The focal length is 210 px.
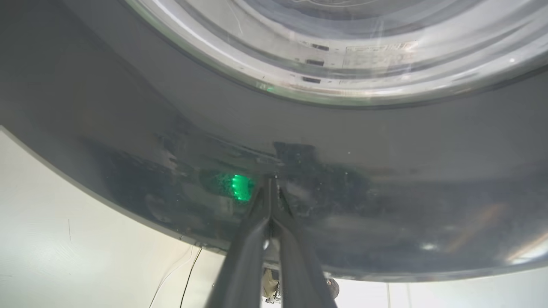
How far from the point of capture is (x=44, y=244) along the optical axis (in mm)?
359

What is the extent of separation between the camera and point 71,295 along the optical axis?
0.407 metres

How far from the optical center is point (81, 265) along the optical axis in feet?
1.364

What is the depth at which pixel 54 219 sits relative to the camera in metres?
0.370

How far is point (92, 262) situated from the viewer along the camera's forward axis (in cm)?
42.3

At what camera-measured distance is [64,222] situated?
0.391m

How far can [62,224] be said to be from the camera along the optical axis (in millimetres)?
389

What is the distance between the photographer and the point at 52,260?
377 millimetres

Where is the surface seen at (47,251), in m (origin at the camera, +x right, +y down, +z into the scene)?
(-0.429, 0.166, 0.366)

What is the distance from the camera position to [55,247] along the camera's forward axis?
0.379 metres

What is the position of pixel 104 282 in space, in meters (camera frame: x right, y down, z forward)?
(-0.361, 0.254, 0.423)
